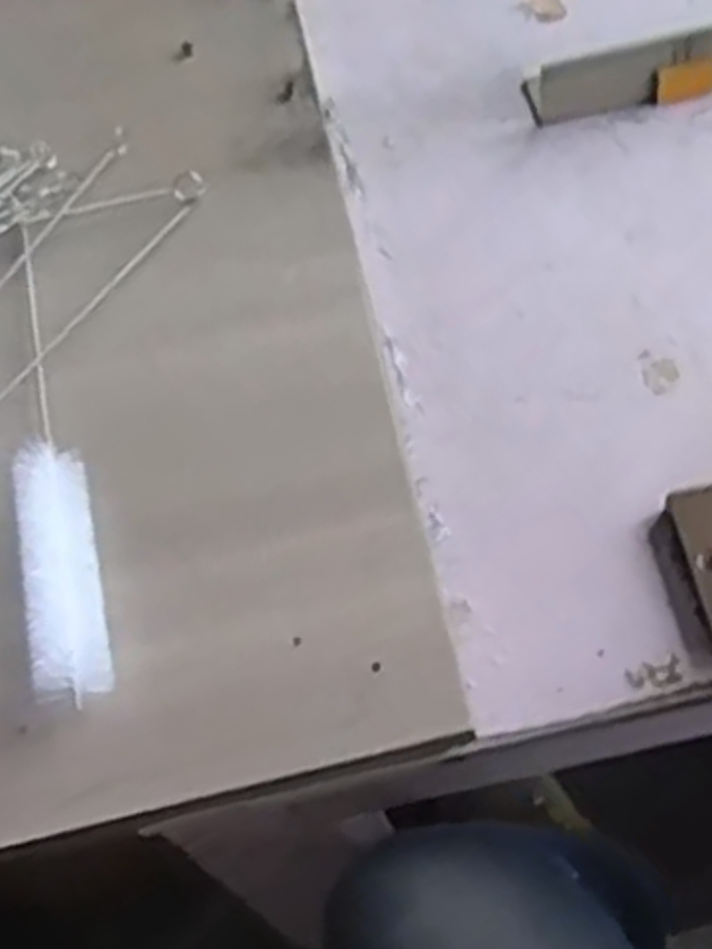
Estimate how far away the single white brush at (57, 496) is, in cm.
56.9
